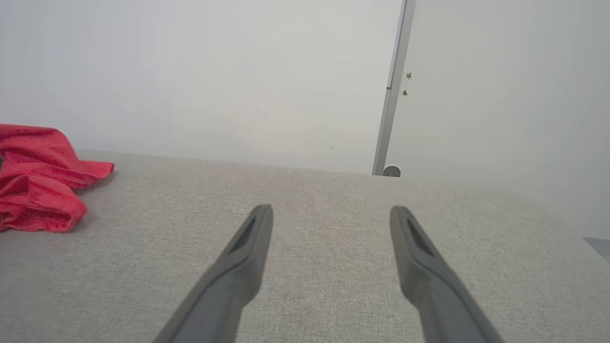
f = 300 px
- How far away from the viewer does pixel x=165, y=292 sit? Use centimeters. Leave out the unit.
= 23.9
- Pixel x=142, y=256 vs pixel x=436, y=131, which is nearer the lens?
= pixel x=142, y=256
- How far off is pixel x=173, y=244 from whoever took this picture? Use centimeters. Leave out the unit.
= 28.3
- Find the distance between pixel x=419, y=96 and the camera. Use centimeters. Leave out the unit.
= 64.0
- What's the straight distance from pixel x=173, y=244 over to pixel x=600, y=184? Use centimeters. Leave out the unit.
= 98.2
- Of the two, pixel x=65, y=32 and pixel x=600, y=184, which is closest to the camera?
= pixel x=65, y=32
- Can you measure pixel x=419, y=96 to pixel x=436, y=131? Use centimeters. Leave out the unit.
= 10.1
